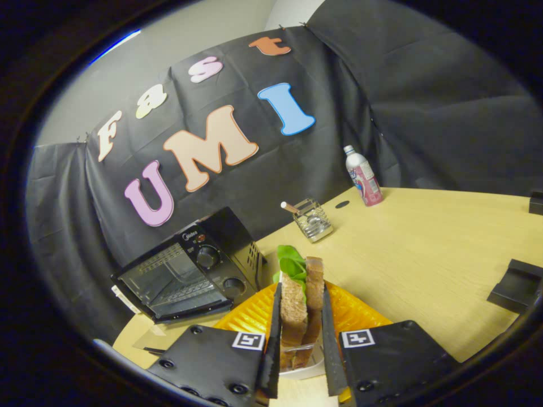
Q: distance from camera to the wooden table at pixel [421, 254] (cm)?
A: 18.3 centimeters
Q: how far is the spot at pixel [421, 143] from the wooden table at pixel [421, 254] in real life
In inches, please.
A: 25.9 inches
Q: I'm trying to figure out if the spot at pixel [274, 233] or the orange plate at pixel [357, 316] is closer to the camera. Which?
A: the orange plate at pixel [357, 316]
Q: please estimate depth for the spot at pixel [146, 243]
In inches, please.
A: 31.3 inches
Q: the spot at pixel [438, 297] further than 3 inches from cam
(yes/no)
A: yes
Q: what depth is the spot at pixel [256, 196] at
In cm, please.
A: 75.9 centimeters
